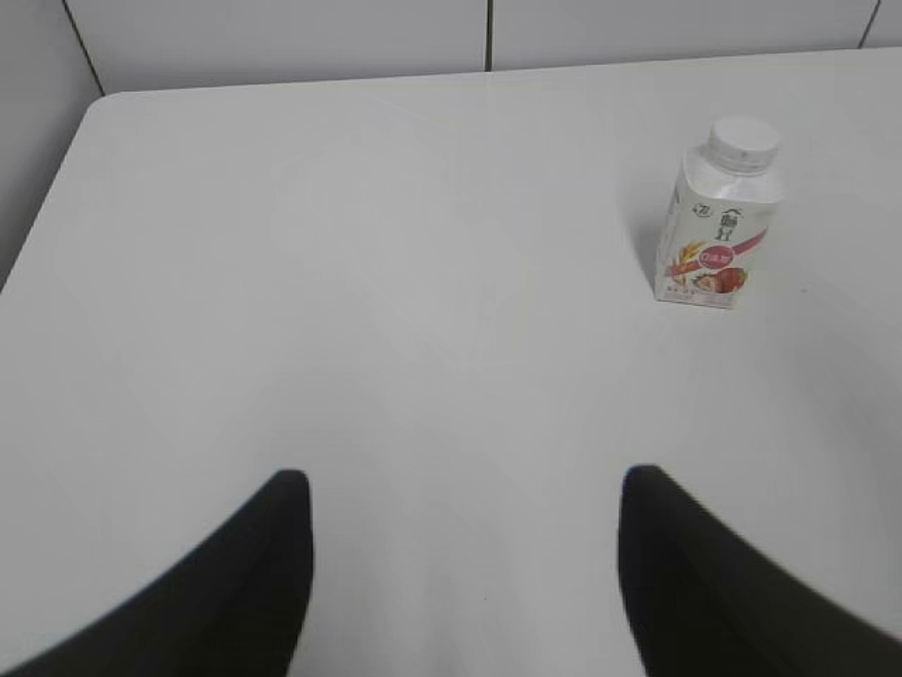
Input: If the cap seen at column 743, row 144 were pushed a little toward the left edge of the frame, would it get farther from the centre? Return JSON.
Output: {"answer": "no"}
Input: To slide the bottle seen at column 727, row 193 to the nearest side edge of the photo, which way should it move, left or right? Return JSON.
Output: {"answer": "right"}
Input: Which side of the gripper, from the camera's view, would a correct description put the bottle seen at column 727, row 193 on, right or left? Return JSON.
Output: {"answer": "right"}
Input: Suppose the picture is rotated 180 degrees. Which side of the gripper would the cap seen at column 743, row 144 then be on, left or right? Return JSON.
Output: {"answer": "left"}
